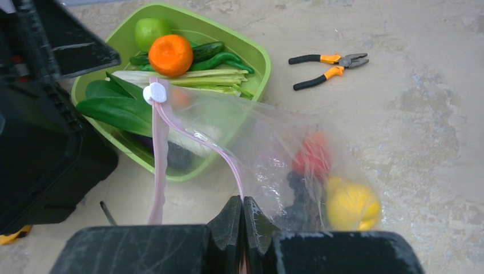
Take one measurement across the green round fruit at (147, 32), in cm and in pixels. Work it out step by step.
Actual span ≈ 7.4 cm
Opposite edges: (135, 42), (163, 20)
Span in the image = √((163 - 135)² + (42 - 20)²) = 36 px
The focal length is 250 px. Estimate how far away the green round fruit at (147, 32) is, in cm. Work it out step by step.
Depth = focal length · actual span / span in the image = 250 · 7.4 / 36 = 51.4 cm
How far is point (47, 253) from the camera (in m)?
0.476
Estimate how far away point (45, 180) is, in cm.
38.3
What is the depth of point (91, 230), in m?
0.033
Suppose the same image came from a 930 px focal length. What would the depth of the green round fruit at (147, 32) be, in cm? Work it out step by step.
Depth = focal length · actual span / span in the image = 930 · 7.4 / 36 = 191.2 cm
